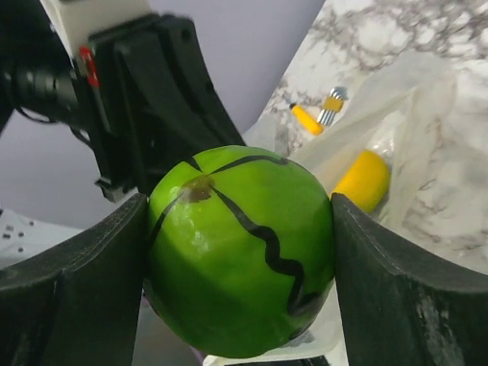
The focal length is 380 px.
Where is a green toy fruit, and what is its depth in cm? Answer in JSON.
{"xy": [238, 248], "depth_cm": 11.1}
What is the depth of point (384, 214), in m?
0.388
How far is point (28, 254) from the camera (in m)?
0.435
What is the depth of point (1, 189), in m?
0.681
